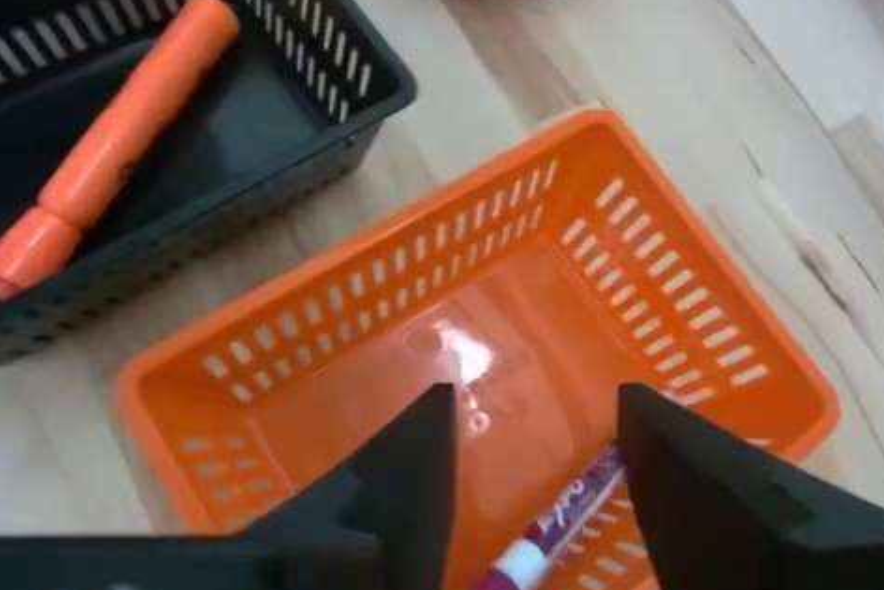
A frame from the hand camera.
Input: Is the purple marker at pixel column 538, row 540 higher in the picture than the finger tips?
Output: no
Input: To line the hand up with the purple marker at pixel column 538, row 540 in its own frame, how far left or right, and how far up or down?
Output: right: 5 millimetres, down: 67 millimetres
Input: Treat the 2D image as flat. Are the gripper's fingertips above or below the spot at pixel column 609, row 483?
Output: above
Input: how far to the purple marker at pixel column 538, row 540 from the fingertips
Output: 77 millimetres
